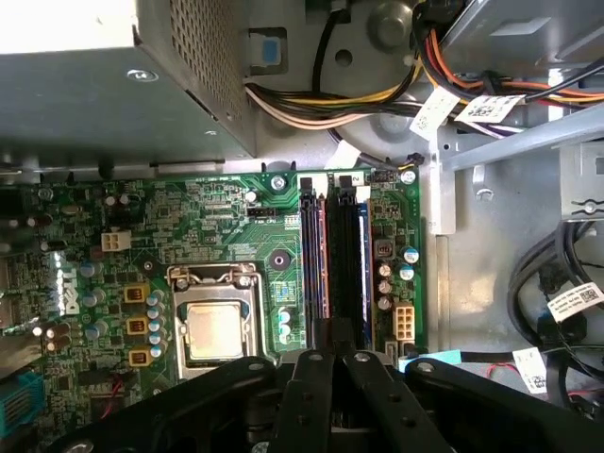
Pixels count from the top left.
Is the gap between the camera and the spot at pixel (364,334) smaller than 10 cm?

no

